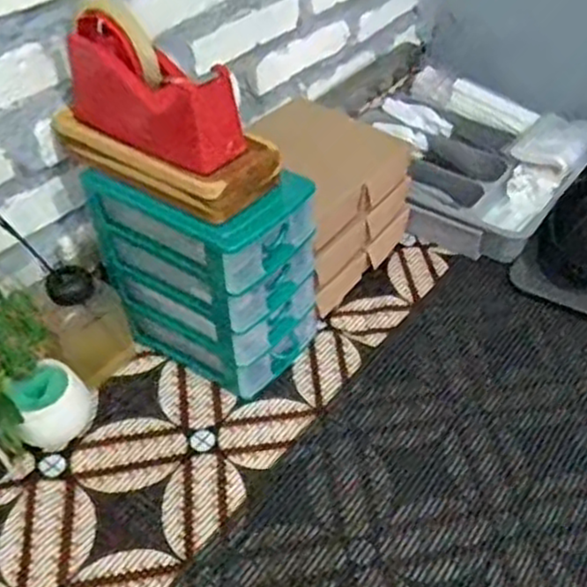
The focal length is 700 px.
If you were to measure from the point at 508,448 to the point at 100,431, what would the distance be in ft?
1.393

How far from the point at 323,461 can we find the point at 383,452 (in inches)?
2.49

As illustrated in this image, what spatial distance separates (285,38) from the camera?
971 mm

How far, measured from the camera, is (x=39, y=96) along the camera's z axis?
724 mm

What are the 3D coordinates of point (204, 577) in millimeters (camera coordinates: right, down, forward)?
(-79, 257, 625)

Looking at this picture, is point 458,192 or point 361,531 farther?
point 458,192

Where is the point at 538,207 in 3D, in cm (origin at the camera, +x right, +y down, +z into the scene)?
(33.0, -11.3, 91.9)

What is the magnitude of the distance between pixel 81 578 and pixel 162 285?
0.291 meters

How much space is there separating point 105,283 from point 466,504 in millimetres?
435

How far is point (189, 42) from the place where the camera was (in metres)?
0.837

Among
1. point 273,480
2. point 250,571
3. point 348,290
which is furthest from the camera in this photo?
point 348,290

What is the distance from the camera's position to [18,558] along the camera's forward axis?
65.3cm

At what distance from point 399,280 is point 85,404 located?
0.402 metres

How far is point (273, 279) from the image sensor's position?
72.3cm

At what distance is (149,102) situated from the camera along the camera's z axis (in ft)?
2.152

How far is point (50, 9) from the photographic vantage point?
0.695 m

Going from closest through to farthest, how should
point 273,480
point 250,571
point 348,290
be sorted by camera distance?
1. point 250,571
2. point 273,480
3. point 348,290

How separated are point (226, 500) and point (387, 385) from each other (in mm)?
217

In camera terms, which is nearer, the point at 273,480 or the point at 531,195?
the point at 273,480

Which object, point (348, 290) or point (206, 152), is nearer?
point (206, 152)

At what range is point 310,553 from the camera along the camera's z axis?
63.5 cm

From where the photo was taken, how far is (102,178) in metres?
0.711

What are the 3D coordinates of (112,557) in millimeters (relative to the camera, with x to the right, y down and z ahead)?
(-162, 243, 649)
